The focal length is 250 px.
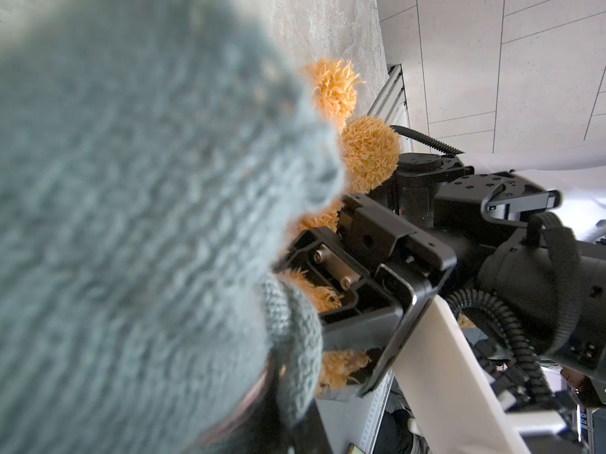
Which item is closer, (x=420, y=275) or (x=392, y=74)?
(x=420, y=275)

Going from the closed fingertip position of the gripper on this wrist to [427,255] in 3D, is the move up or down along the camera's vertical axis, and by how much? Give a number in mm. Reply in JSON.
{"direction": "up", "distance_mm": 44}

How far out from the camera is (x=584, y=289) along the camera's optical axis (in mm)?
131

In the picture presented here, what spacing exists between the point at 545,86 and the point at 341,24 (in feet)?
1.294

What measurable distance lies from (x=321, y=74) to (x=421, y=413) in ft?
0.534

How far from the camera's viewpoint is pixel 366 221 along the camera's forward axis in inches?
5.06

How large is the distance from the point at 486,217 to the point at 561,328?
0.084 metres

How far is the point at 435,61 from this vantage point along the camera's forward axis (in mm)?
532

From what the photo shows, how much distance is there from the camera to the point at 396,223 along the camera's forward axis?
0.125 metres

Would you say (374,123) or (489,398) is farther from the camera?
(374,123)

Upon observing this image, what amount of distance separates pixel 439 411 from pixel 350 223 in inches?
3.50

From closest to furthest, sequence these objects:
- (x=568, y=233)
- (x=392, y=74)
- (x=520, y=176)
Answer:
(x=568, y=233) → (x=520, y=176) → (x=392, y=74)

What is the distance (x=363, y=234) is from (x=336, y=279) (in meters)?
0.025

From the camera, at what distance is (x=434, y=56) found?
0.528 m

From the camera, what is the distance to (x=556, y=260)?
0.447 feet

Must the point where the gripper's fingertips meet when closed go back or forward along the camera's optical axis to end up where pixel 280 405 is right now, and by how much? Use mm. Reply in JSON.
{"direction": "back", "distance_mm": 24}

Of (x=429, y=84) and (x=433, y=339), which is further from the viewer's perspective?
(x=429, y=84)

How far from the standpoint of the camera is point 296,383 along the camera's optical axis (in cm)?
6.7

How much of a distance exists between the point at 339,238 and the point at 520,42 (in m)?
0.555

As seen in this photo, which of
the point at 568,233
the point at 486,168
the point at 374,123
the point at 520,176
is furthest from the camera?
the point at 486,168

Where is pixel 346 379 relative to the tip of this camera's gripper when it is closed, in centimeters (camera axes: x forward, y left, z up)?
(2.4, -2.6, -1.0)

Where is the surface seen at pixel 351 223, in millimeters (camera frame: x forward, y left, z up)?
(136, -25, 1)

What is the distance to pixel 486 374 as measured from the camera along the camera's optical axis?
0.118m

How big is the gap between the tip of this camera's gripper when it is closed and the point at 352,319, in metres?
0.034

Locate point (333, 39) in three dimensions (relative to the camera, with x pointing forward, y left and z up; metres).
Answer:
(0.358, -0.040, 0.236)

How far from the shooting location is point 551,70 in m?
0.473

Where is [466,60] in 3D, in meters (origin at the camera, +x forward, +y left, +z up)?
(0.512, -0.304, 0.291)
